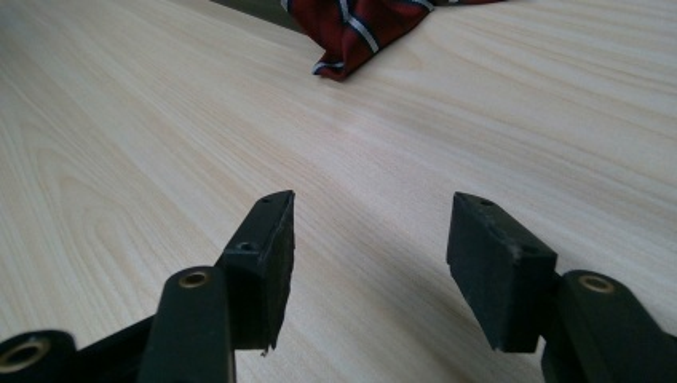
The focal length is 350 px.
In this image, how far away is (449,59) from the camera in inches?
6.78

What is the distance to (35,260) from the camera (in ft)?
0.620

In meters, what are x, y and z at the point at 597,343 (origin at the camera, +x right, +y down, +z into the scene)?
(0.039, 0.023, 0.051)

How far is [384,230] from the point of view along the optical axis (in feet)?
0.470

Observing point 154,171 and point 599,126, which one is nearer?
point 599,126

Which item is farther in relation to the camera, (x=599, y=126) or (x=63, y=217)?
(x=63, y=217)

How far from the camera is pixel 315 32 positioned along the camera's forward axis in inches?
6.58

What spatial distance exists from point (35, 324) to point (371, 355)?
167 millimetres

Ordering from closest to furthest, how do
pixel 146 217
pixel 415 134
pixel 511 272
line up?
pixel 511 272 < pixel 415 134 < pixel 146 217

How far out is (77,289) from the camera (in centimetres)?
17.3

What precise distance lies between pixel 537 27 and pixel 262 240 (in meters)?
0.170

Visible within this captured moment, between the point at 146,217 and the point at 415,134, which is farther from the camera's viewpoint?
the point at 146,217

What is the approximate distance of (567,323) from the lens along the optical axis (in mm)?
61

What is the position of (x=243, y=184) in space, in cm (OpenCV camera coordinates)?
(-4.7, -0.3, 17.4)

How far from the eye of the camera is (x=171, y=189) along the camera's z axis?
0.608ft

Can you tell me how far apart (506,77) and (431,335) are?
0.119 m

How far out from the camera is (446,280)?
128mm

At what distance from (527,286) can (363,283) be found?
75 mm

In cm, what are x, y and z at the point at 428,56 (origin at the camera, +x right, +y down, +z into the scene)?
(4.6, -6.9, 17.7)

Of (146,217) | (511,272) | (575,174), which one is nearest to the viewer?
(511,272)

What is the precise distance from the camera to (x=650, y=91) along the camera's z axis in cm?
13.8

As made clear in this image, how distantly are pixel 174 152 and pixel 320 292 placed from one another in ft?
0.398

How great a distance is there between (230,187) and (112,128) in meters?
0.110
